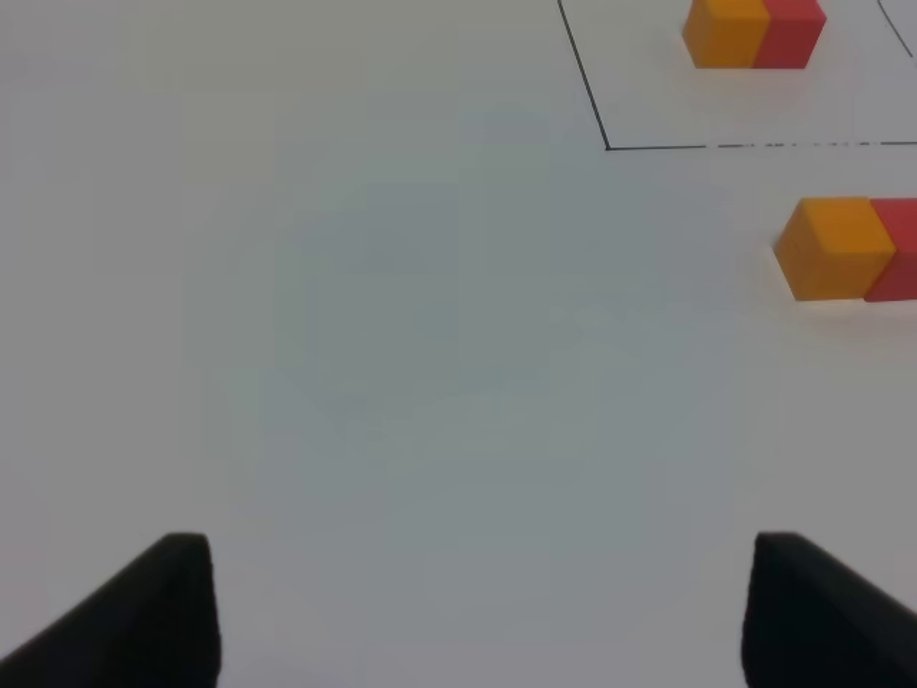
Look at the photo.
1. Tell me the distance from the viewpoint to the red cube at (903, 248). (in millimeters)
Close to 368 mm.
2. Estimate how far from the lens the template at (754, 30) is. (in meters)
0.488 m from the camera.
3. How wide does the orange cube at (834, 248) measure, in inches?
About 2.0 in across.
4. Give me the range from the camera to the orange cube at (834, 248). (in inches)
Looks like 14.6 in.
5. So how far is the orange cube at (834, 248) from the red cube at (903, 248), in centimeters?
The distance is about 2.8 cm.
